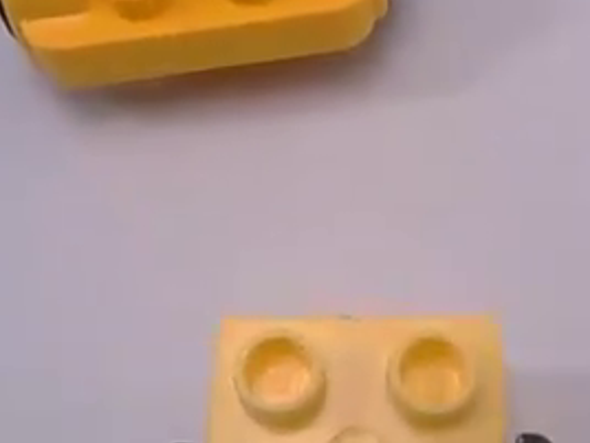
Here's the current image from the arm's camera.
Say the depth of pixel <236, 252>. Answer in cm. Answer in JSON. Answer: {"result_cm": 12.5}
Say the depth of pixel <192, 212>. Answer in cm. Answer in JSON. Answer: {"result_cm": 12.9}
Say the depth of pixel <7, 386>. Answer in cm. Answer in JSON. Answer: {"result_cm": 11.9}
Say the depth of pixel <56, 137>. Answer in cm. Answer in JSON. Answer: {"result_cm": 13.7}
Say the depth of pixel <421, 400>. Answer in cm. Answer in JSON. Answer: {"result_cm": 9.3}
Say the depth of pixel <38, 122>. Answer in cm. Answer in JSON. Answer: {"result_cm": 13.9}
